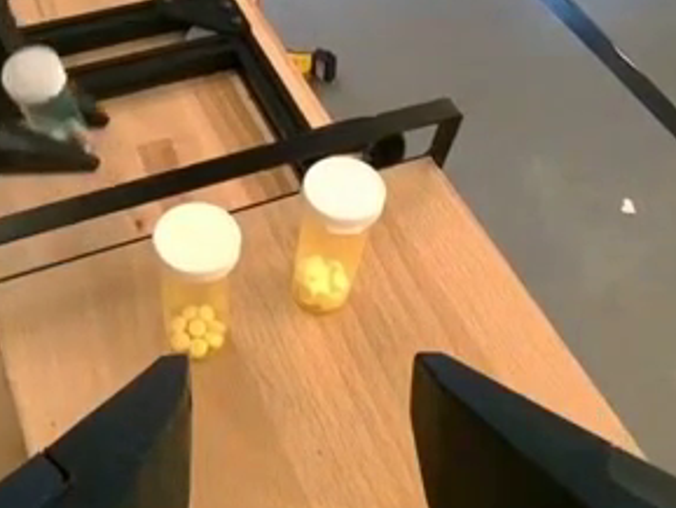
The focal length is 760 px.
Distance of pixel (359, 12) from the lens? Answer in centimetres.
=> 195.0
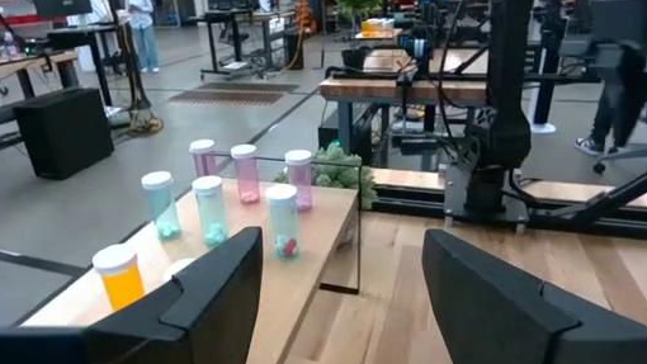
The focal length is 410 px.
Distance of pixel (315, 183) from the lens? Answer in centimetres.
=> 57.1
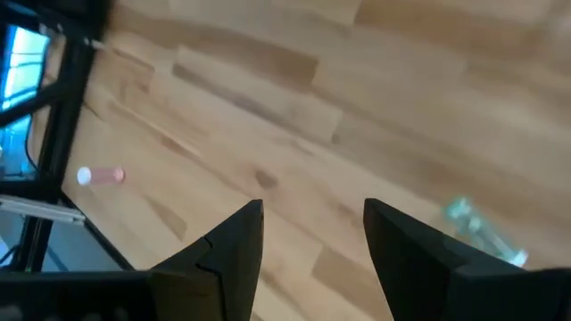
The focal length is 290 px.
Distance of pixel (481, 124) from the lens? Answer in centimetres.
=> 24.4
